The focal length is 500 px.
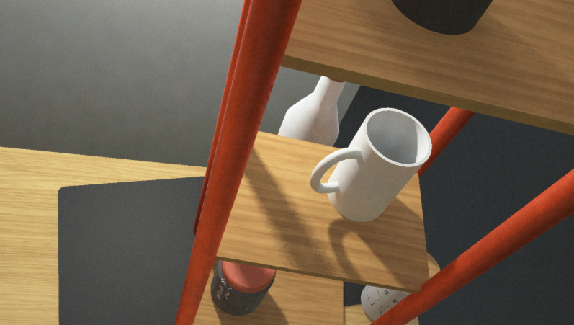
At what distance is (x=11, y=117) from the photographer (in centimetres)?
114.3

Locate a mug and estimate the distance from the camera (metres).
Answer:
(369,169), 0.442 metres

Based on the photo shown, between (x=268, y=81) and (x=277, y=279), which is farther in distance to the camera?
(x=277, y=279)

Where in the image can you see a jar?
(240, 287)

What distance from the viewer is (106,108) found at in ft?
3.722

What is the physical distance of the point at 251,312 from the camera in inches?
26.77

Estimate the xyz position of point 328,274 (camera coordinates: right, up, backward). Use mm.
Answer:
(39, -105, -464)

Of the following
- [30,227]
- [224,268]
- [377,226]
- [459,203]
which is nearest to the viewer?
[377,226]

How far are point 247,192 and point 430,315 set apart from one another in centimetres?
135.6

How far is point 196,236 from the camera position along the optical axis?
0.407 metres

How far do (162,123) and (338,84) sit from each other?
0.709 metres

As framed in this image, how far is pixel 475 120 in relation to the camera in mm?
2258

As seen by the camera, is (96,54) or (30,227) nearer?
(30,227)

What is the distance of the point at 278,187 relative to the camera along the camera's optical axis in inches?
19.88

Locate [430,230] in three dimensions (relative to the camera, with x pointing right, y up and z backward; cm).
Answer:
(53.2, -25.4, -184.7)

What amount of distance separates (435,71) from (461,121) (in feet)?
0.776

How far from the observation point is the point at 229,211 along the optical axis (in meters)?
0.367

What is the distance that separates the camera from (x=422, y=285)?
482 mm

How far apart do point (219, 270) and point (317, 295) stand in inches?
6.85
